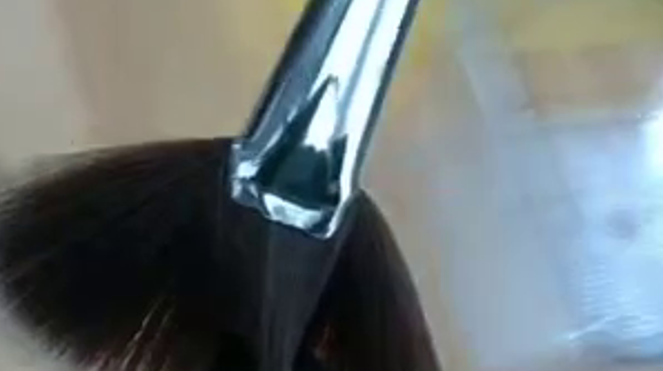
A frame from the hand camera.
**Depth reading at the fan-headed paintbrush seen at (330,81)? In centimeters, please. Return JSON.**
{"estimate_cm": 10.8}

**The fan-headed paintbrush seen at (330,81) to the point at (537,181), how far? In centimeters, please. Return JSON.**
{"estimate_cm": 27.4}

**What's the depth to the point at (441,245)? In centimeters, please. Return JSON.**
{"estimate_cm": 33.4}

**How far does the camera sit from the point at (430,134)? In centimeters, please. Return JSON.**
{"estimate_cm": 36.1}

